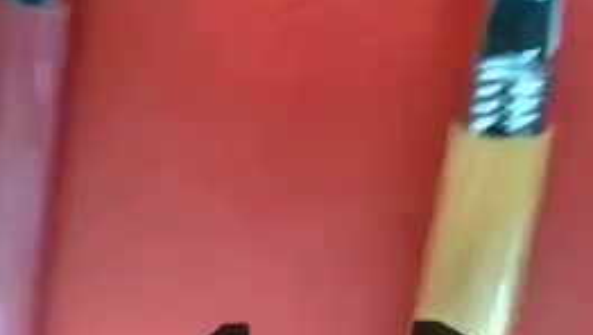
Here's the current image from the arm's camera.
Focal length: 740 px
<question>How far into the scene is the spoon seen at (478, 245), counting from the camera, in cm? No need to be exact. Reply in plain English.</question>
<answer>From the lens, the spoon seen at (478, 245) is about 10 centimetres away.</answer>
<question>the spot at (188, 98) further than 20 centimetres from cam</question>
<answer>No</answer>
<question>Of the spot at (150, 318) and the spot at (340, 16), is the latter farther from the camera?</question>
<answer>No</answer>
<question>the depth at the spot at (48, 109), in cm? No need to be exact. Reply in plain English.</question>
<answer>From the viewpoint of this photo, the spot at (48, 109) is 10 centimetres away.</answer>
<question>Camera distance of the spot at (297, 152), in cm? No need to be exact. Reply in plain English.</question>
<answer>The camera sees the spot at (297, 152) at a depth of 10 centimetres.</answer>
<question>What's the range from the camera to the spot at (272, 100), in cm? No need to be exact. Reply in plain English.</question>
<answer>The distance between the lens and the spot at (272, 100) is 10 centimetres.</answer>
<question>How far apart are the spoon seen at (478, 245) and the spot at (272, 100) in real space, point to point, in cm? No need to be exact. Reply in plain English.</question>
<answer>distance from the spoon seen at (478, 245) to the spot at (272, 100) is roughly 3 centimetres</answer>
